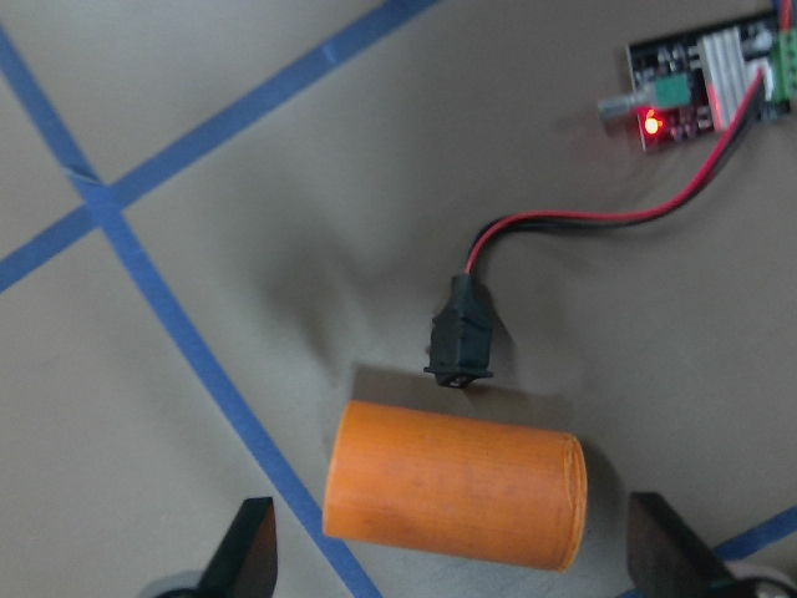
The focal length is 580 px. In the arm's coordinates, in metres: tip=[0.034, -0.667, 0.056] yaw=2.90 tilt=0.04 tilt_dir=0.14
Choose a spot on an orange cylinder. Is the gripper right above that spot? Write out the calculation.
Orange cylinder: pixel (455, 484)
Spot straight below the gripper: (444, 472)
Error right in the image ≈ 0.004 m
Error up in the image ≈ -0.004 m
Image right, in the arm's axes = (cos(yaw), sin(yaw)) = (cos(2.90), sin(2.90)) = (-0.971, 0.239)
Image up, in the arm's axes = (-sin(yaw), cos(yaw)) = (-0.239, -0.971)
Move = error right · image right + error up · image up = 0.004 · (-0.971, 0.239) + (-0.004) · (-0.239, -0.971) = (-0.003, 0.005) m
Goal = tip + move = (0.034, -0.667) + (-0.003, 0.005) = (0.031, -0.662) m
Distance to move = √((-0.003)² + 0.005²) = 0.006 m
Lined up (within 0.02 m)? 0.006 < 0.02, so yes
